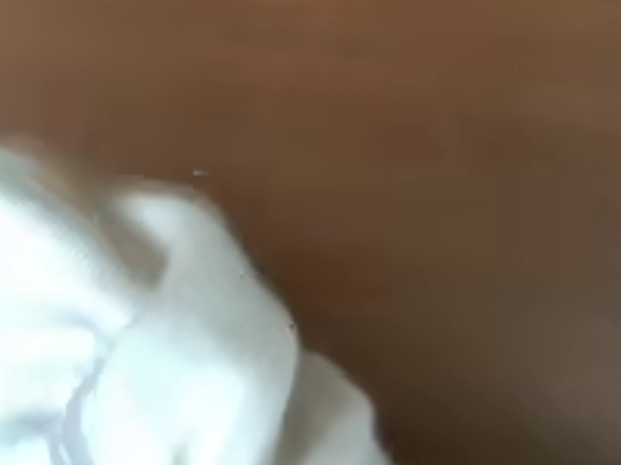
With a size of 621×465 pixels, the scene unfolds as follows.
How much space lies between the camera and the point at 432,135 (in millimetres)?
276

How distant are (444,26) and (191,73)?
0.072m

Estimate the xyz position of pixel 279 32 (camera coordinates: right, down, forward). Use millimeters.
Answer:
(-9, -54, 270)

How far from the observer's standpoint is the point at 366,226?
268mm

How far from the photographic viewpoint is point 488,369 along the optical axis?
270 mm

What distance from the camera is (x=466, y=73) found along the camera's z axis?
0.921 ft

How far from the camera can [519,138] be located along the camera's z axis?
281mm

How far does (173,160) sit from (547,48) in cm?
11.0

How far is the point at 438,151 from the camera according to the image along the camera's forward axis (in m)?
0.276

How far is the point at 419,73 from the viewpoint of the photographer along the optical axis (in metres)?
0.278

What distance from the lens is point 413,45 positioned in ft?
0.914

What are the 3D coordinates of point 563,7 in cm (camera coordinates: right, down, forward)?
(7.1, -6.4, 29.1)

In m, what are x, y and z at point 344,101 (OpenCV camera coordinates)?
(0.009, -0.035, 0.272)

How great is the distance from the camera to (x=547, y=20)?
0.289 metres
